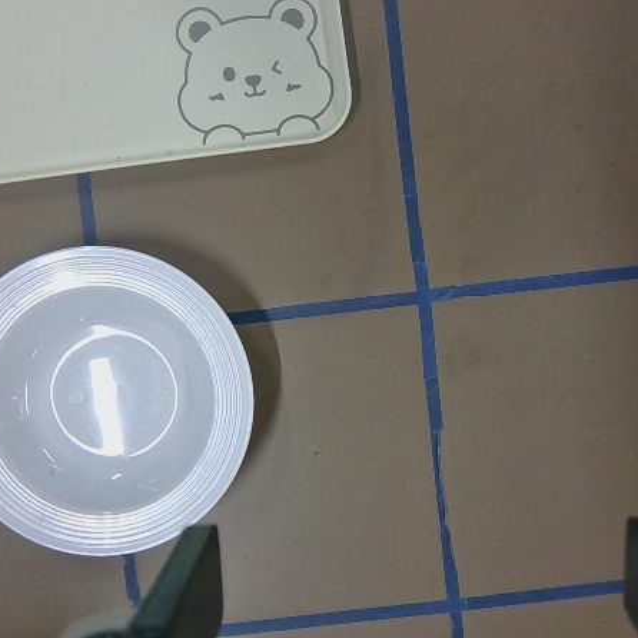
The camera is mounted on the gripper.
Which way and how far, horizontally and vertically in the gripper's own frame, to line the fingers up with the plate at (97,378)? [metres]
Move the gripper 0.216 m to the left and 0.041 m down.
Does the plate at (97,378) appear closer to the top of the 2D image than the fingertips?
Yes.
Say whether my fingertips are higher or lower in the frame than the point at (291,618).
The fingertips are higher in the frame.
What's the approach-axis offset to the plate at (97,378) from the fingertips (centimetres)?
Roughly 33.5 cm ahead of the tips.
